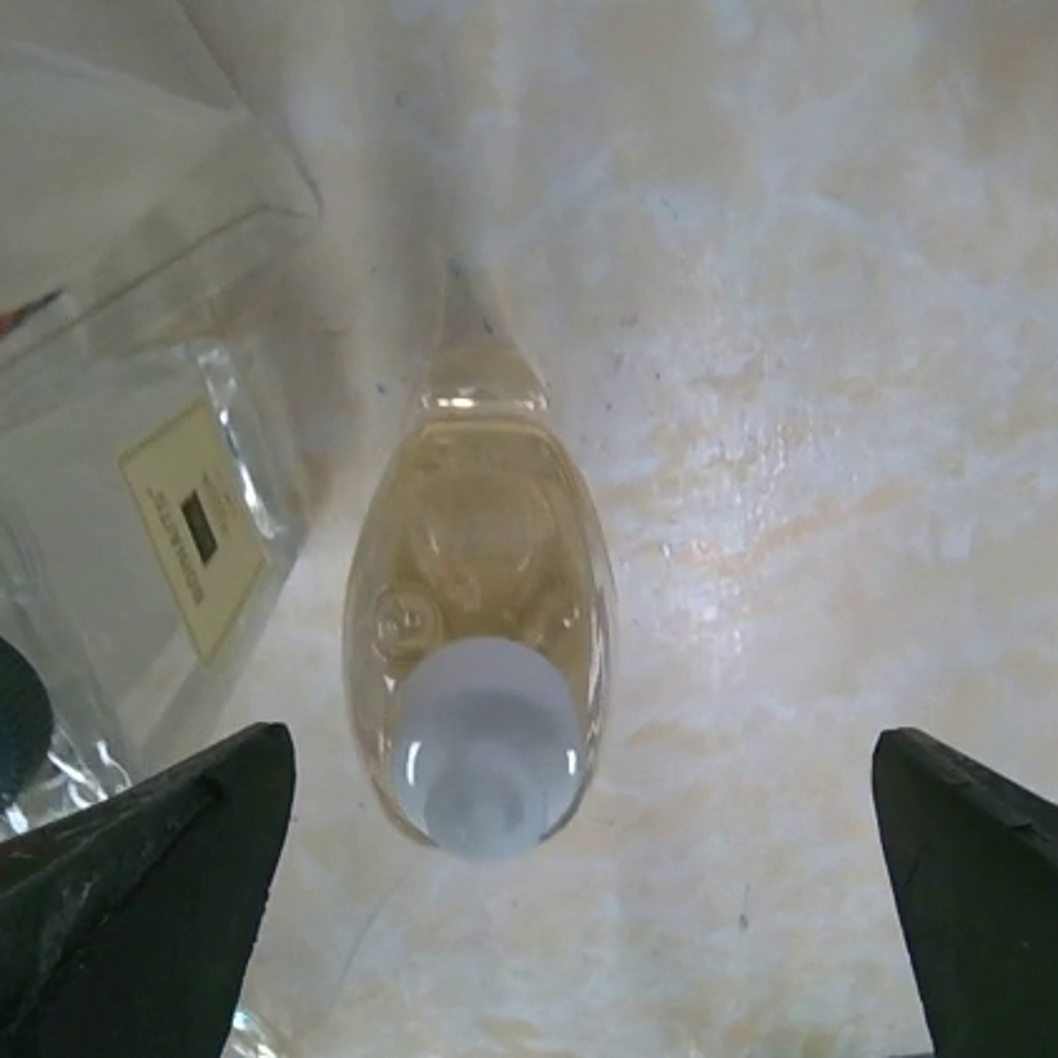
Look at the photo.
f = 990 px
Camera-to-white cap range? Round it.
Roughly 6 inches.
